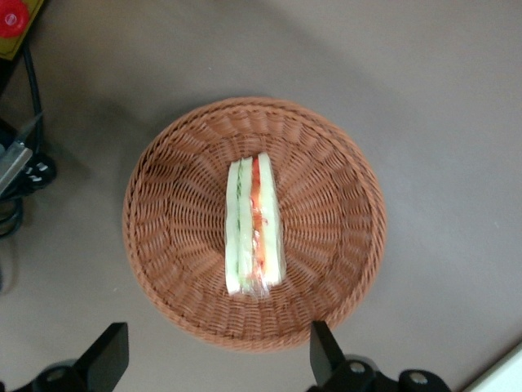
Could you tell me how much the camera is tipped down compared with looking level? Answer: 79°
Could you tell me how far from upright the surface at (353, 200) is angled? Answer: 28°
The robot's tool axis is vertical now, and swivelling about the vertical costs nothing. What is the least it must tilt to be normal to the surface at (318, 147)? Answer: 60°
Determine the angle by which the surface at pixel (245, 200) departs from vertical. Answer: 41°
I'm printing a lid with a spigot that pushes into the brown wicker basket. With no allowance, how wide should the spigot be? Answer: 274 millimeters
